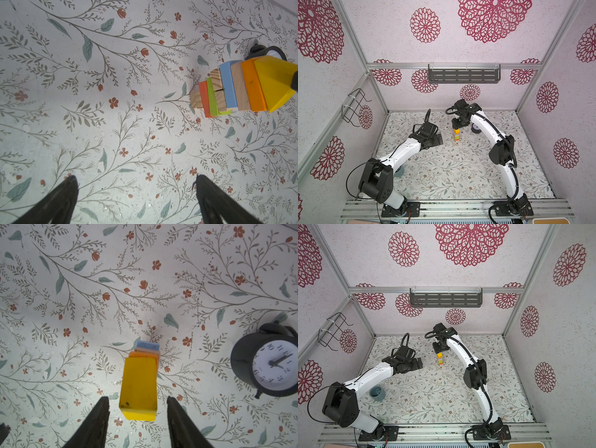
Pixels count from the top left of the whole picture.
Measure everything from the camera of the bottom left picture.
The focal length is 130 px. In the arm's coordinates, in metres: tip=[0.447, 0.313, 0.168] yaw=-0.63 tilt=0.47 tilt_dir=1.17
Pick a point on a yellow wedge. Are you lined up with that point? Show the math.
Yellow wedge: pixel (139, 389)
Where the gripper would land: (139, 392)
Offset right in the picture ≈ 0.000 m
Offset up in the picture ≈ 0.002 m
Picture right, in the arm's axes = (cos(yaw), sin(yaw)) = (cos(-0.63), sin(-0.63)) = (0.808, -0.589)
Picture up, in the arm's axes = (-sin(yaw), cos(yaw)) = (0.589, 0.808)
Move = offset right × picture right + offset up × picture up = 0.000 × (0.808, -0.589) + 0.002 × (0.589, 0.808) = (0.001, 0.002) m
Target = tip + move = (0.447, 0.313) + (0.001, 0.002) = (0.448, 0.315) m
Length of the move = √(0.001² + 0.002²) = 0.002 m
Lined up (within 0.02 m)? 0.002 < 0.02, so yes
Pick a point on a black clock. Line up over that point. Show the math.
Black clock: pixel (271, 363)
Where the gripper would land: (139, 392)
Offset right in the picture ≈ 0.194 m
Offset up in the picture ≈ 0.005 m
Picture right, in the arm's axes = (cos(yaw), sin(yaw)) = (cos(-0.63), sin(-0.63)) = (0.808, -0.589)
Picture up, in the arm's axes = (-sin(yaw), cos(yaw)) = (0.589, 0.808)
Move = offset right × picture right + offset up × picture up = 0.194 × (0.808, -0.589) + 0.005 × (0.589, 0.808) = (0.160, -0.110) m
Target = tip + move = (0.447, 0.313) + (0.160, -0.110) = (0.607, 0.203) m
Length of the move = √(0.160² + (-0.110)²) = 0.194 m
Already lined up (within 0.02 m)? 0.194 ≥ 0.02, so no
